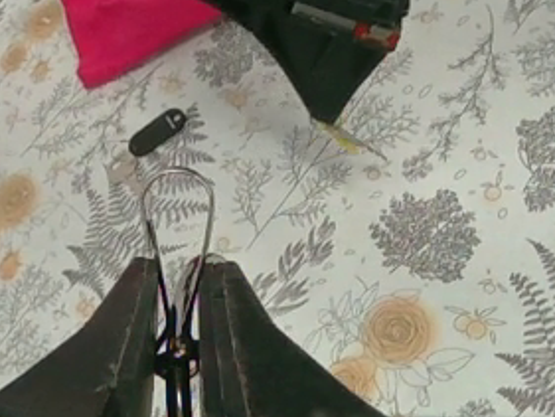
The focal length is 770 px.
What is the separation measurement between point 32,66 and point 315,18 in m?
0.374

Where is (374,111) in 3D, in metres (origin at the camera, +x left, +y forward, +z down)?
(-0.062, 0.509, -0.063)

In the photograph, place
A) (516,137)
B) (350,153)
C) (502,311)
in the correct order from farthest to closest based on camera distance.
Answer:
(350,153), (516,137), (502,311)

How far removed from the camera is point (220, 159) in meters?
0.535

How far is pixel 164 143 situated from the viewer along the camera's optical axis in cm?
55.6

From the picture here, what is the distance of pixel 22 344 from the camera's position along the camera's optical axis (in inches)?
20.87

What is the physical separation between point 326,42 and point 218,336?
28.7 cm

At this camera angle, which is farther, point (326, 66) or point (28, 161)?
point (28, 161)

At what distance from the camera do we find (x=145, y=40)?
0.581 meters

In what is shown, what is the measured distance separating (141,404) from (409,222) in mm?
405

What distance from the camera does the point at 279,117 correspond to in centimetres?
53.2

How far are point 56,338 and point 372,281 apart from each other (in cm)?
22.1

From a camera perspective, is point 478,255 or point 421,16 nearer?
point 478,255

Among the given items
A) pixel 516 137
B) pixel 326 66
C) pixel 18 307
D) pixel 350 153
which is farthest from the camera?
pixel 18 307

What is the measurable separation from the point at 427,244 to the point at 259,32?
0.172 meters

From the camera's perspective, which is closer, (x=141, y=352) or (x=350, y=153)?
(x=141, y=352)

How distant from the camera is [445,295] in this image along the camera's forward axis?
0.449 m

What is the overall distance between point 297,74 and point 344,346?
0.164 m

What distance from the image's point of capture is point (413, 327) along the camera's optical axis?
448 millimetres

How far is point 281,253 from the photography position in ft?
1.614

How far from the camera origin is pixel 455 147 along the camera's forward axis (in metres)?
0.482

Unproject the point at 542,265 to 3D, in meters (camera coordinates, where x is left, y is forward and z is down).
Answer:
(-0.143, 0.438, 0.031)

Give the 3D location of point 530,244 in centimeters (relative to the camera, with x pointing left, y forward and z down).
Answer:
(-13.9, 44.5, 1.9)
